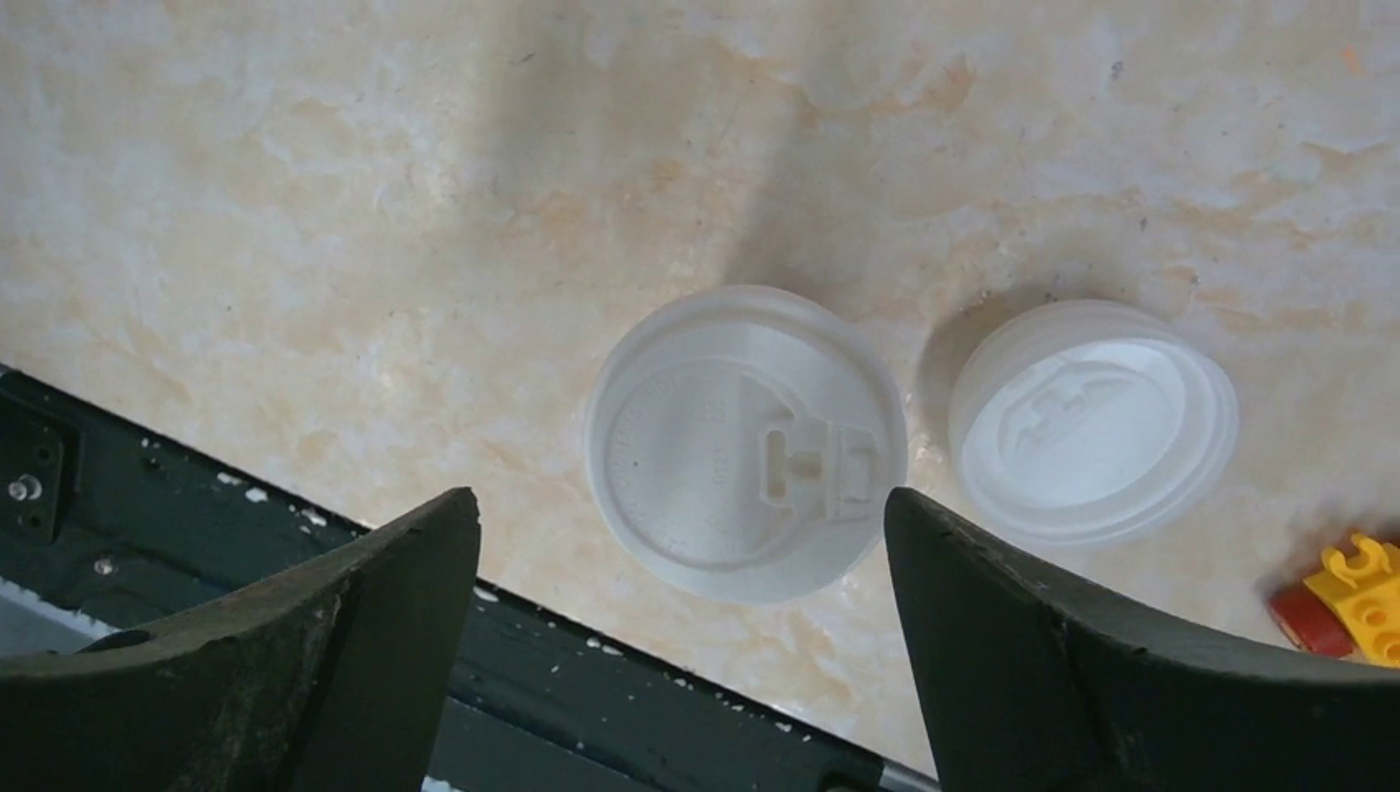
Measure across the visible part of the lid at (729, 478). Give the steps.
Actual span ~ 8.5 cm
Opposite edges: (683, 588), (805, 301)
Span in pixels = sqrt((805 - 683)**2 + (588 - 301)**2) = 312 px
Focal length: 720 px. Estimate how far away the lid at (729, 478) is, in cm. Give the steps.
Distance from the camera = focal length * actual span / span in pixels = 720 * 8.5 / 312 = 19.6 cm
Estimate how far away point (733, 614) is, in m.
0.33
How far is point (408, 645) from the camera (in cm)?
10.9
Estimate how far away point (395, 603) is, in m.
0.10
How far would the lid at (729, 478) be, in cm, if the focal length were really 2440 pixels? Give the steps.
Distance from the camera = focal length * actual span / span in pixels = 2440 * 8.5 / 312 = 66.5 cm
